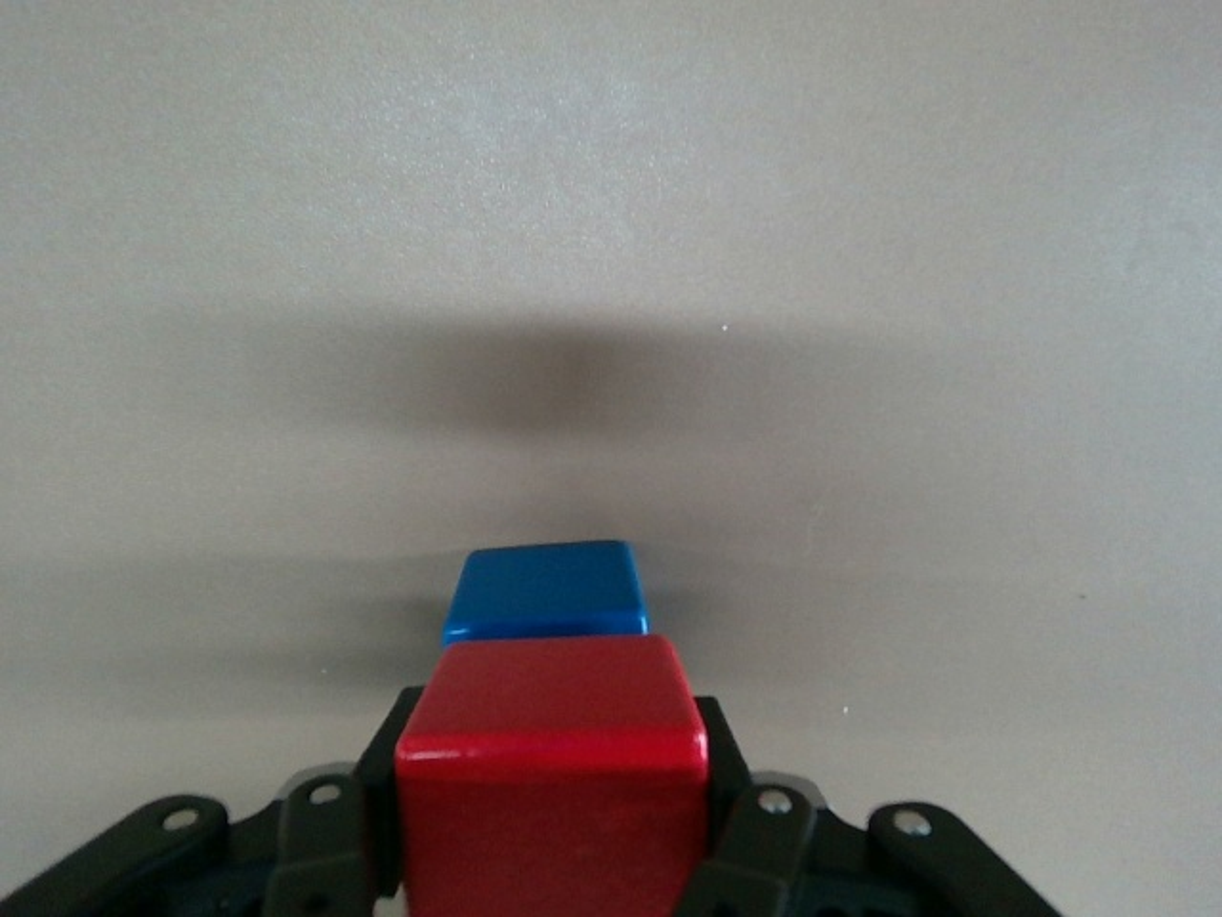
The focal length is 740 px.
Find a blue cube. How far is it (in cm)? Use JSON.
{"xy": [547, 591], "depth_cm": 19.0}
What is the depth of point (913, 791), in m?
0.25
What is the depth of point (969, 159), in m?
0.20
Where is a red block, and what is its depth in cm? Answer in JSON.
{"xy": [550, 780], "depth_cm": 12.2}
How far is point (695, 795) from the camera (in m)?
0.12
